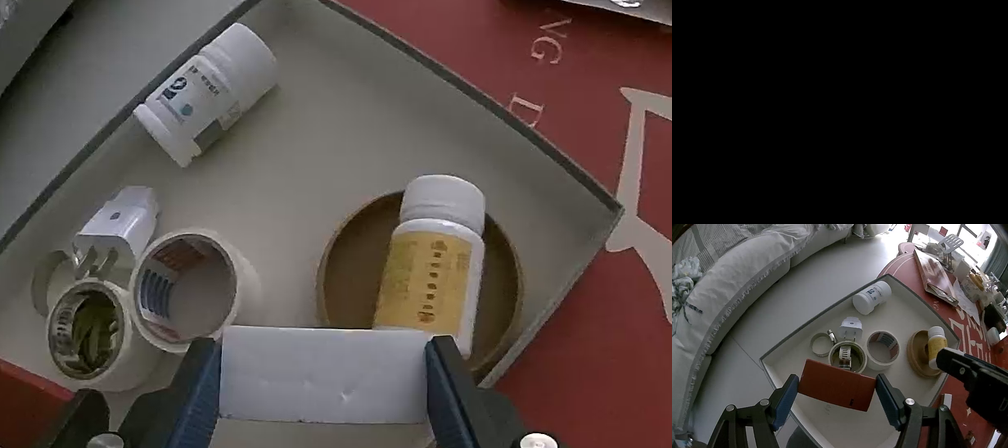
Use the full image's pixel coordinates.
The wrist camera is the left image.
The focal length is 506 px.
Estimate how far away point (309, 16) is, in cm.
25.1
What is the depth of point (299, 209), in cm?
22.9
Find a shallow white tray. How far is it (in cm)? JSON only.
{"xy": [396, 50], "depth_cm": 22.1}
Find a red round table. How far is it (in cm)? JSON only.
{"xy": [564, 86], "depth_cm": 23.4}
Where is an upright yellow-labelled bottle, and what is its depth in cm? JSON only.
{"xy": [430, 270], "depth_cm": 15.9}
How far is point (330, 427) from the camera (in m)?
0.192
